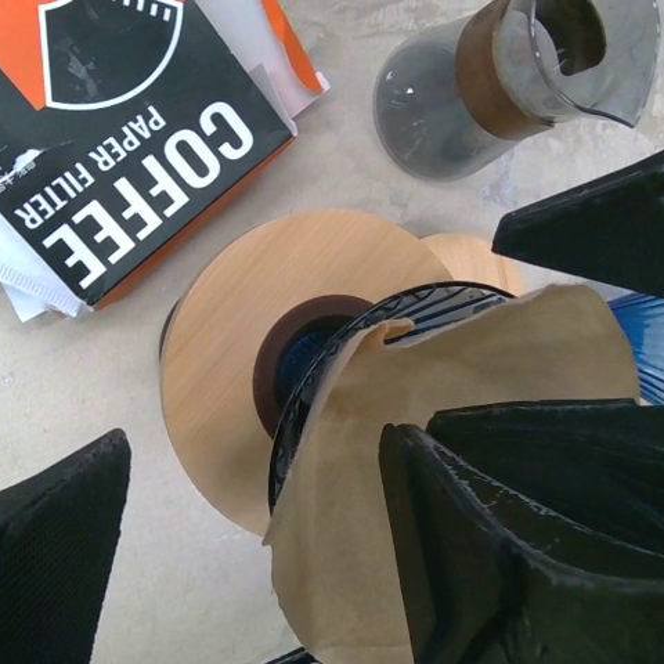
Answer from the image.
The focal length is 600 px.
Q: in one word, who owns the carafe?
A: unknown
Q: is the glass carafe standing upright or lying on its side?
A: standing upright
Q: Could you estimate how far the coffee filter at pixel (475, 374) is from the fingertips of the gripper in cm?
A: Close to 5.3 centimetres.
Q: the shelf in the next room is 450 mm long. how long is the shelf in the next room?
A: 450 mm
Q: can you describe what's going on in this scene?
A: black gripper fingers are around a piece of brown paper that sits in a dark wire holder, above a round wooden piece with a hole in it. a black and orange box with white lettering and a glass carafe with a brown band are nearby on a pale, speckled surface.
